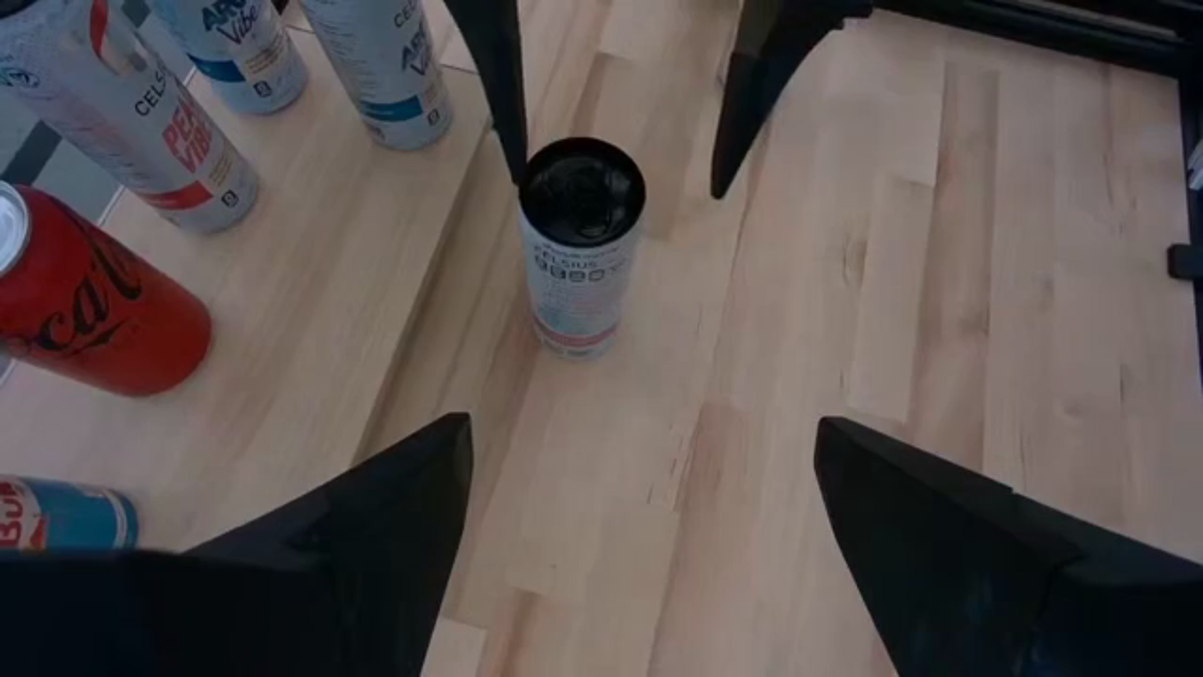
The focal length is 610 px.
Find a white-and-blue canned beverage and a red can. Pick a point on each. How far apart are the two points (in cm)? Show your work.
White-and-blue canned beverage: at (373, 31), depth ≈ 29.7 cm
Red can: at (102, 320), depth ≈ 26.2 cm
Gap across the image ≈ 17.8 cm
Depth gap = 29.7 − 26.2 = 3.5 cm
Total distance = √(gap across the image² + depth gap²) = √(17.8² + 3.5²) = 18.1 cm
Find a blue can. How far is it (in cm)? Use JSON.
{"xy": [61, 516], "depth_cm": 26.1}
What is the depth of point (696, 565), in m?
0.36
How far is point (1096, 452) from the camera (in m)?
0.40
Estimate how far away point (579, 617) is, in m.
0.35
